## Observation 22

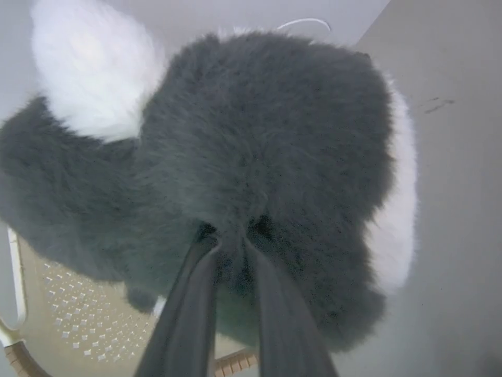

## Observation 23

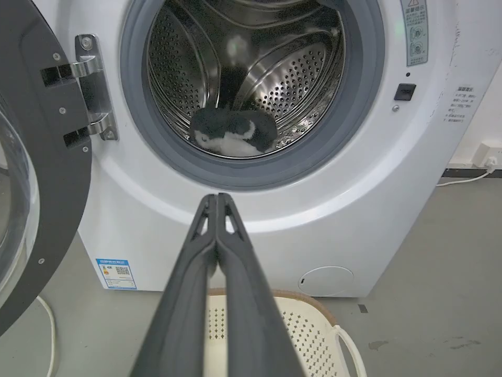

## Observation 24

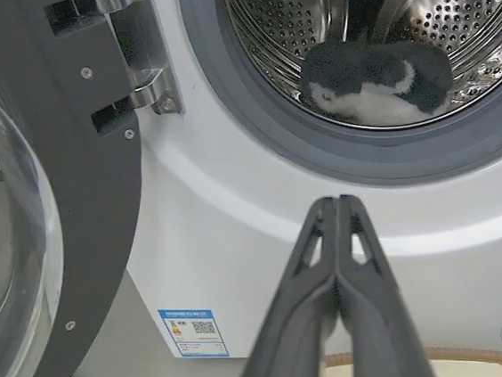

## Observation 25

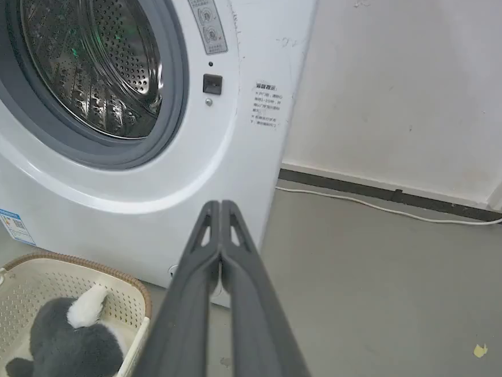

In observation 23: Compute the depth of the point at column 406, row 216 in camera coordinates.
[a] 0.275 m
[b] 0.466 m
b
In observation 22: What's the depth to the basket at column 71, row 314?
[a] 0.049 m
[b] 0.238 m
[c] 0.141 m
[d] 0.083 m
b
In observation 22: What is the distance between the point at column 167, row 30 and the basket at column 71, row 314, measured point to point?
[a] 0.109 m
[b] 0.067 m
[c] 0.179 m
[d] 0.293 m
d
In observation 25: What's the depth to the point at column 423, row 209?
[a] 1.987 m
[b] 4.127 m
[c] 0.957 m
c
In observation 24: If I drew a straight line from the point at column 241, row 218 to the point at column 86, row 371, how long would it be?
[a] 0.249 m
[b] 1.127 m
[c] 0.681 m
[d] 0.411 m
d
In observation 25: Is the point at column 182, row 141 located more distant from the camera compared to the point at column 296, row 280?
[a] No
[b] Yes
a
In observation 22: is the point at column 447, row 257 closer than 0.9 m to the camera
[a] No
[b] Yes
b
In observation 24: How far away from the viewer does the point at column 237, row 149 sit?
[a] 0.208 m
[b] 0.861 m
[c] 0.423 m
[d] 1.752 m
c
